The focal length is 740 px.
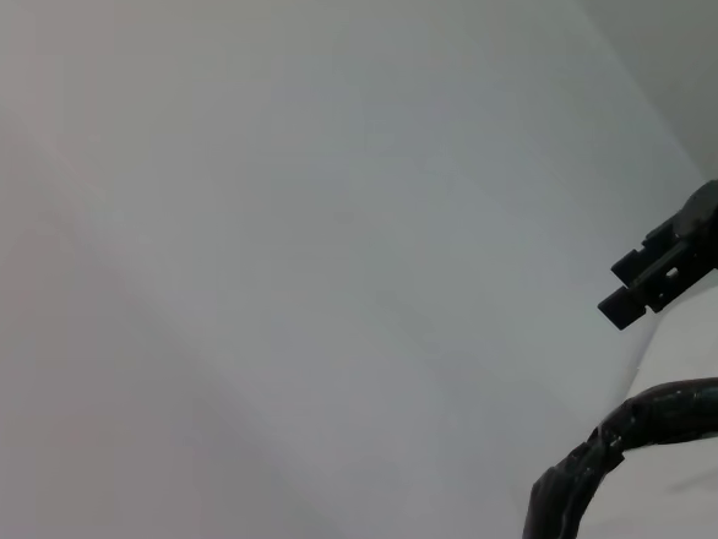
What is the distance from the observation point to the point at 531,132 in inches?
27.49

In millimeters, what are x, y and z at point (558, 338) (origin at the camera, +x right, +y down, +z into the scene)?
(157, 55, 596)

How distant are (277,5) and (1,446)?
37.0 centimetres

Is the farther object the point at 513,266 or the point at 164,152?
the point at 513,266

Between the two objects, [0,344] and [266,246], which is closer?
[0,344]

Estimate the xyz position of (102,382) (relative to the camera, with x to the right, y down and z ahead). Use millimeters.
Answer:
(-123, 54, 357)

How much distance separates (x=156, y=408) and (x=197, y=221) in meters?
0.12

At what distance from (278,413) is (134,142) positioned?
17.5 centimetres

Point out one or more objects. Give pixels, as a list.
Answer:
- wrapped dark handle [618,448]

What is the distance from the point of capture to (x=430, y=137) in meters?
0.60

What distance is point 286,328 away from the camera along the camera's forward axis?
0.44m

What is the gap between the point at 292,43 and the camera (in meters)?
0.55

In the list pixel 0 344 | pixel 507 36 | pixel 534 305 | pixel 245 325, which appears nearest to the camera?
pixel 0 344

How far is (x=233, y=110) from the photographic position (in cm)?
48.3

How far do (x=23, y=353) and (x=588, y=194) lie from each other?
54.1 cm

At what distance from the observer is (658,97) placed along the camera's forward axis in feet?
2.92

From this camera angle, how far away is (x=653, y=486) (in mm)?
470

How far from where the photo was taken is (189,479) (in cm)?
36.2
